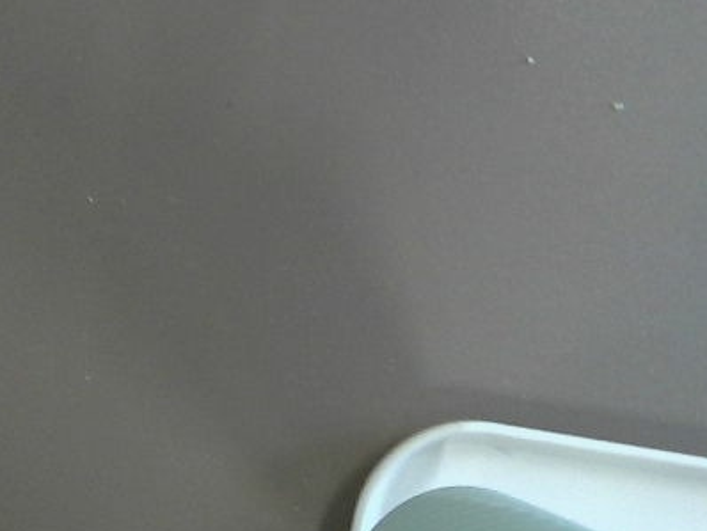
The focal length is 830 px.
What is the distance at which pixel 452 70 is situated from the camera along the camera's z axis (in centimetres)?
25.1

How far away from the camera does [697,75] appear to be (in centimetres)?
26.6

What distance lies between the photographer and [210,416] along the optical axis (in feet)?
0.794

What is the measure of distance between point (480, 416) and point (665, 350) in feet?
0.207

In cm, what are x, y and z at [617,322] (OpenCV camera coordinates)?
(8.2, 1.8, 26.4)

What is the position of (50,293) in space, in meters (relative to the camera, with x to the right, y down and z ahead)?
(-0.087, 0.008, 0.232)

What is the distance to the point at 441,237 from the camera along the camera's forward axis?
25.3cm

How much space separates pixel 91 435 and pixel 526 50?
6.83 inches

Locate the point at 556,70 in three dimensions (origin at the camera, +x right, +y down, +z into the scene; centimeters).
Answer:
(6.2, -6.0, 25.7)

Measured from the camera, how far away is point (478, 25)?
0.828 ft

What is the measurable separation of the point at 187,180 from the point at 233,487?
0.302 feet

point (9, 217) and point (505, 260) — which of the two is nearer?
point (9, 217)

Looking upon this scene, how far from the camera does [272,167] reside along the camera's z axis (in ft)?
0.796

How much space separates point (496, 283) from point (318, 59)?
8.6 cm

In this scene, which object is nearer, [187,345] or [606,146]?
[187,345]

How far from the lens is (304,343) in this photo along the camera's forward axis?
0.808ft

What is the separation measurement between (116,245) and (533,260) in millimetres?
126

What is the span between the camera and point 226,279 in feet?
0.792

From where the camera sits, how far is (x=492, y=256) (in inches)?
10.07

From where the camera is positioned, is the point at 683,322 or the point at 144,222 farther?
the point at 683,322

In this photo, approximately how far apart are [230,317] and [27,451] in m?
0.070
